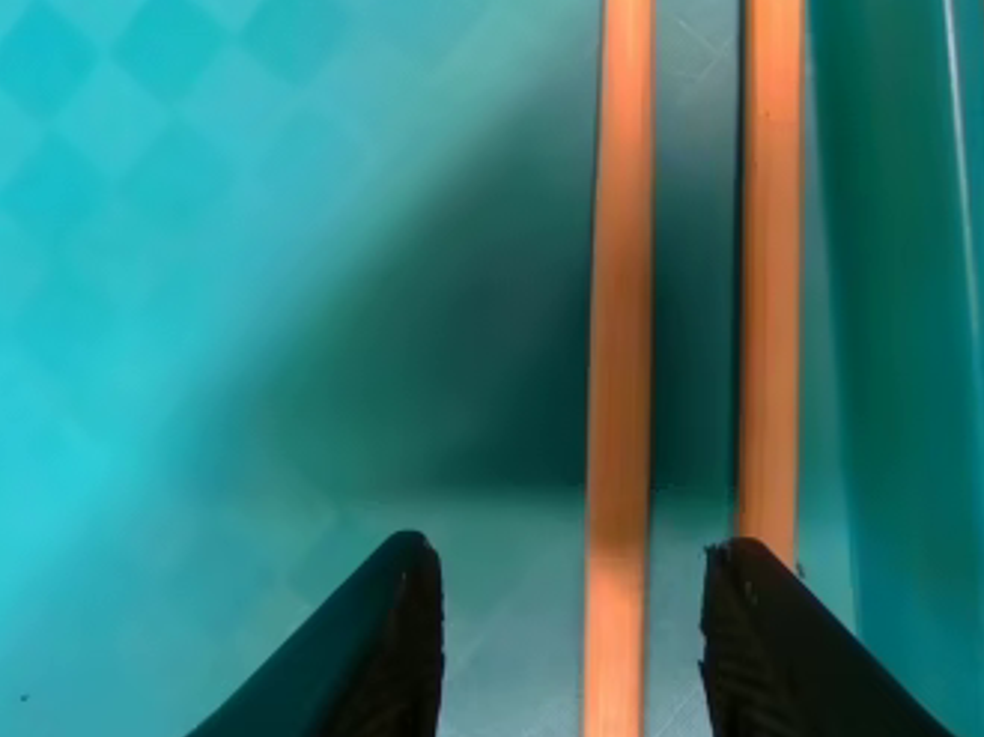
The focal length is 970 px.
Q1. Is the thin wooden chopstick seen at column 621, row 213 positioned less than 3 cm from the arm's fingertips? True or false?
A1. false

